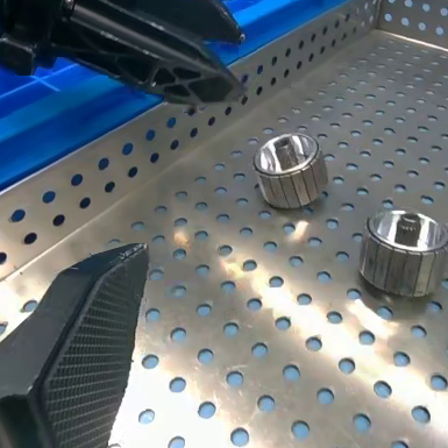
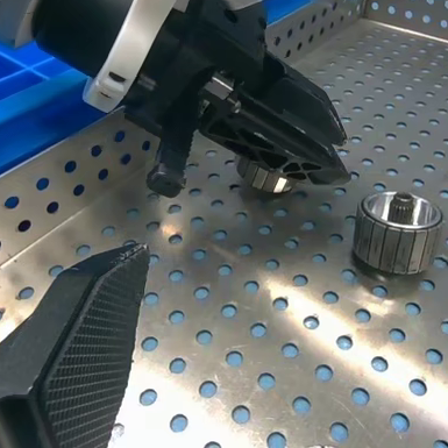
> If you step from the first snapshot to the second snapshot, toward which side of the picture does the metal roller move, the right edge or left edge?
Right edge.
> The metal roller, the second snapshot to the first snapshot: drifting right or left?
Left.
